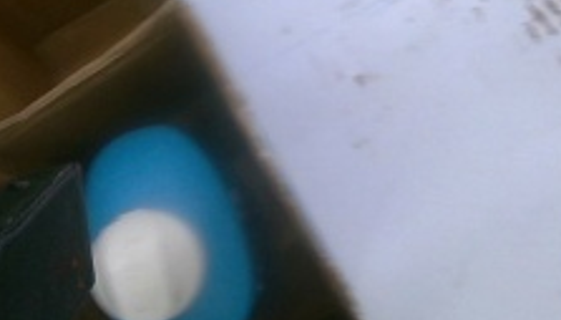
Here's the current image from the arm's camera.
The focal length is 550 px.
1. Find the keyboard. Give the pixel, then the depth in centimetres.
I can't find the keyboard in this picture.
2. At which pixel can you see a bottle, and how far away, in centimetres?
(187, 185), 18.4cm
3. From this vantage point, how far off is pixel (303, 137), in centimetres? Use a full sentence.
Pixel (303, 137) has a depth from the camera of 34.9cm.
